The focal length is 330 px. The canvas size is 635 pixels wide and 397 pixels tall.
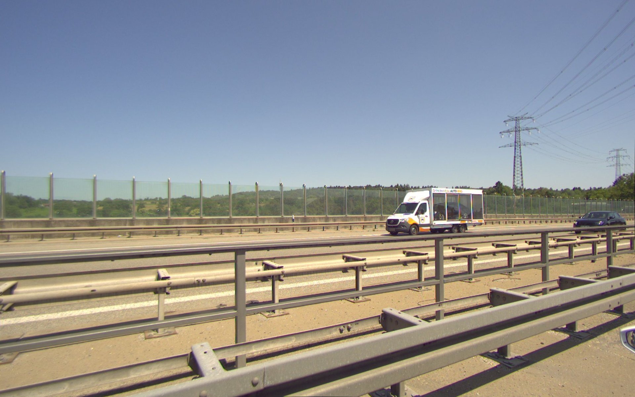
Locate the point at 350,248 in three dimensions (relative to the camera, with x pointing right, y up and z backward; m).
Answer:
(1.16, -1.75, -12.47)

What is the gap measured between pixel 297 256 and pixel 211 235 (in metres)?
12.1

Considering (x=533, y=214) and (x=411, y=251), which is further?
(x=533, y=214)

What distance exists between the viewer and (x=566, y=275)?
6308 mm

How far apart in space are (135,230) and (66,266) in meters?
12.4

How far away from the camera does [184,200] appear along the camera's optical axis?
71.3 ft

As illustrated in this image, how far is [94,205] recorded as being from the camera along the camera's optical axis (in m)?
19.2

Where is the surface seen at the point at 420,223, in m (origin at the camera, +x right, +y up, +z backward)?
(6.51, -1.41, -21.13)

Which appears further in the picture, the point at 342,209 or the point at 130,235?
the point at 342,209

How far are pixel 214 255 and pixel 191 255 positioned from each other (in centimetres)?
71

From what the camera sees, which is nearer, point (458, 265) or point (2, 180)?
point (458, 265)

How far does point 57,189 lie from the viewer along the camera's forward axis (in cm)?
1829

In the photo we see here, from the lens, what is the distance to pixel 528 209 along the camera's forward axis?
43481mm

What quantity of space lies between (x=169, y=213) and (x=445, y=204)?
724 inches

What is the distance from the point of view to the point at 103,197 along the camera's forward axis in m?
19.5

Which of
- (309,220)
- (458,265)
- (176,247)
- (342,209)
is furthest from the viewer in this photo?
(342,209)

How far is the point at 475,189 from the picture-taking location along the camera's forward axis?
78.6ft

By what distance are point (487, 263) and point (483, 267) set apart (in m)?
0.63

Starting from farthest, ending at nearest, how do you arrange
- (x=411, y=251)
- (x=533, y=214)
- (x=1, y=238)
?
(x=533, y=214), (x=1, y=238), (x=411, y=251)

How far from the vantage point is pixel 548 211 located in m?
45.9

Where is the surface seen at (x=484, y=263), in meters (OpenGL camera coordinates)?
(4.20, -1.53, -8.32)

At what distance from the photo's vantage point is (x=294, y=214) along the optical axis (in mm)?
25623

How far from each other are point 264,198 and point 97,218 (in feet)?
128
